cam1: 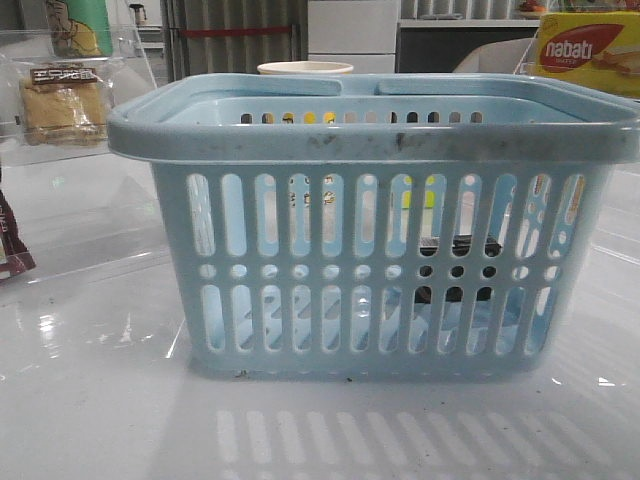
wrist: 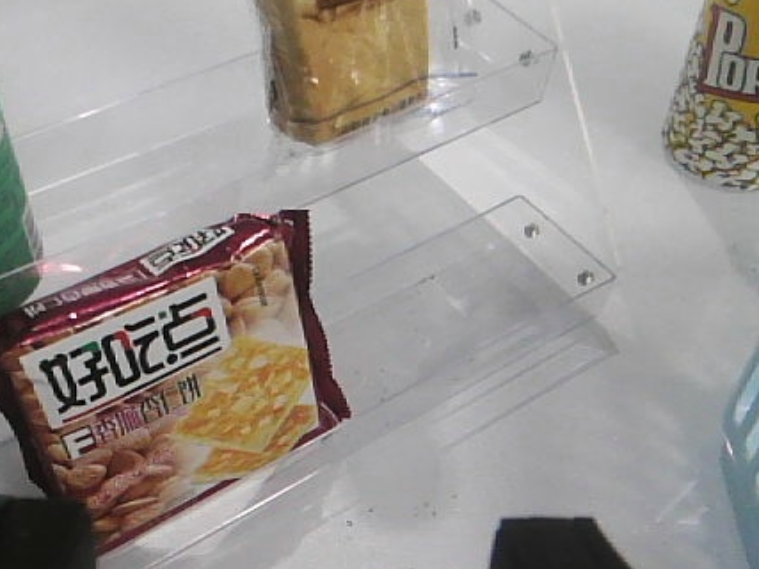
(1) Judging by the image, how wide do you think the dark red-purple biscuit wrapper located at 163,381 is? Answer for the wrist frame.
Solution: 5.4 inches
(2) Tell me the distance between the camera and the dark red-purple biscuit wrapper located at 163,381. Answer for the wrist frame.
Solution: 13.9 inches
